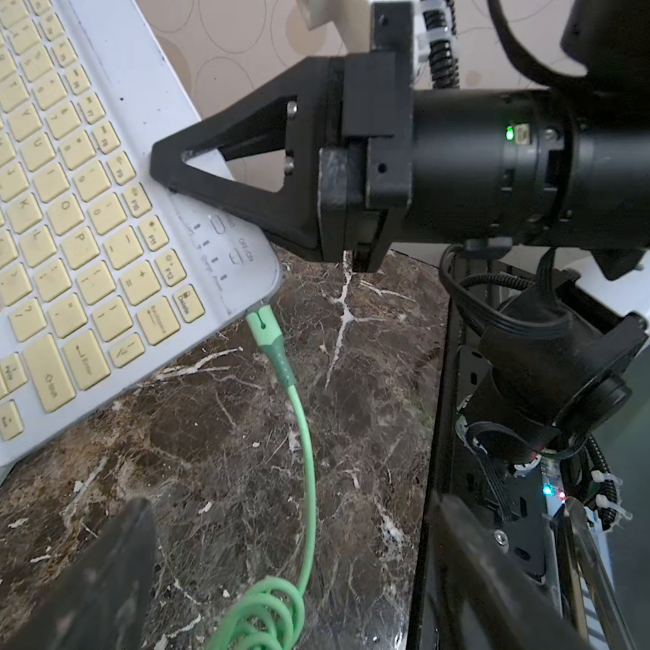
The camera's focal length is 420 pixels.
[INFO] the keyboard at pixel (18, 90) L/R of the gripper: left
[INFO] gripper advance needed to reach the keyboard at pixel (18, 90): 15.7 cm
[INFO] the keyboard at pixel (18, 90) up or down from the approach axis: up
